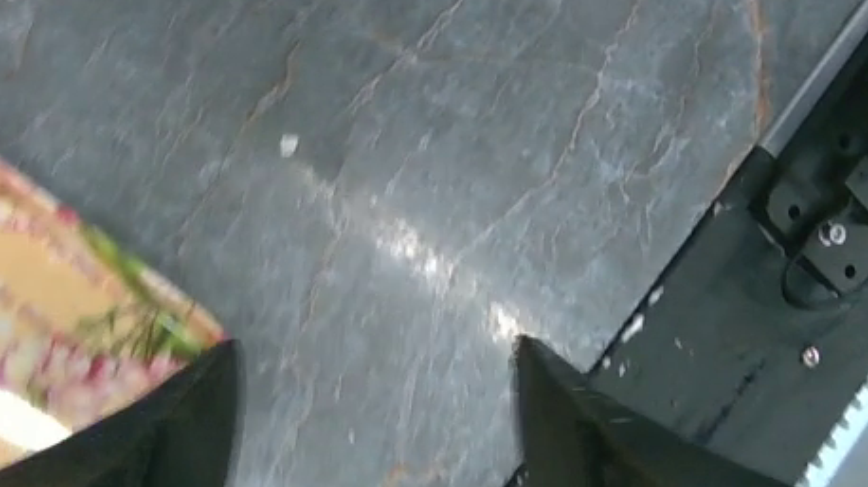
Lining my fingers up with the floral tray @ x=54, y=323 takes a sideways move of 11cm to the left.
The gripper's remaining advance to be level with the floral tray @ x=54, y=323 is 6cm.
